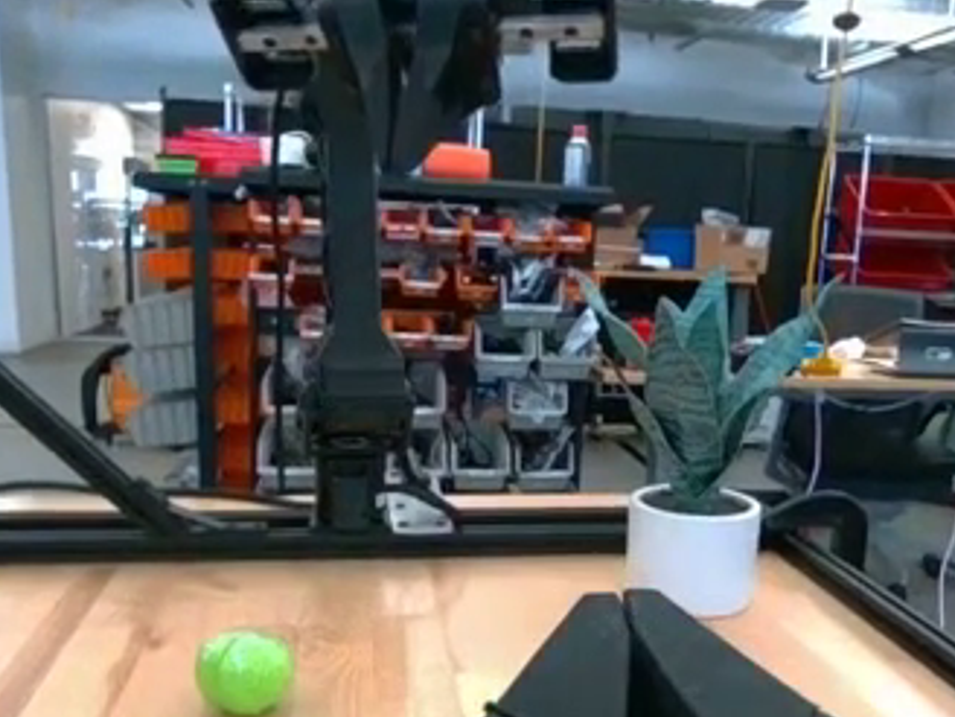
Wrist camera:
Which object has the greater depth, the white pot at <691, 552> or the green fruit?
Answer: the white pot
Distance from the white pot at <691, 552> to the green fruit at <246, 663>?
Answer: 31.3 centimetres
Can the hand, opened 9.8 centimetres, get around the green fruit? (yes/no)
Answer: yes
